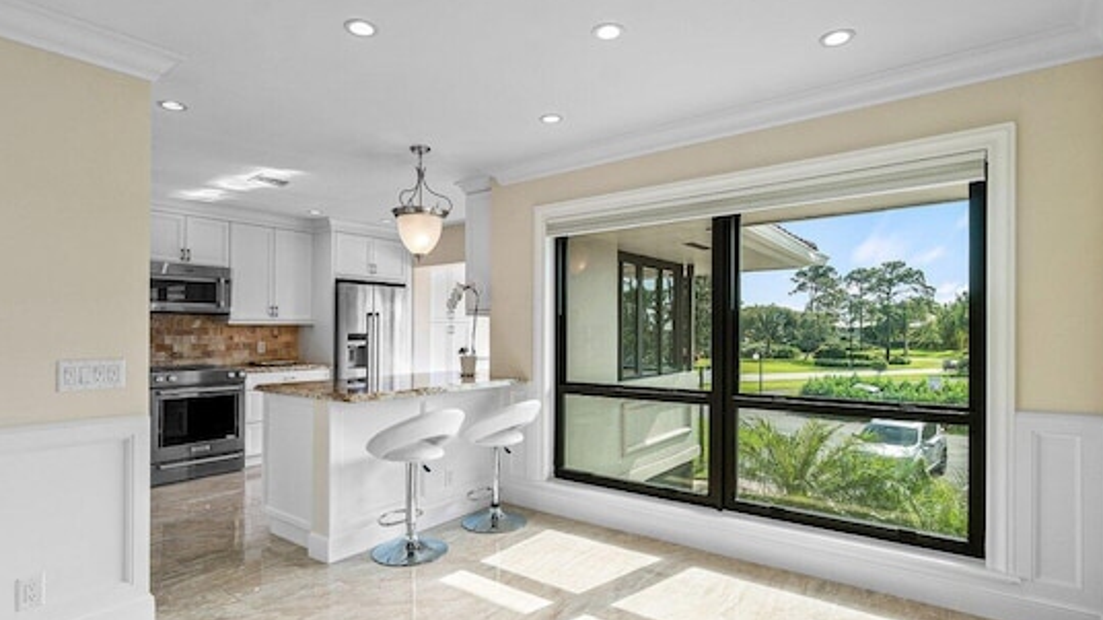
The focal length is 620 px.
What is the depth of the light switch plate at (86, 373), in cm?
251.0
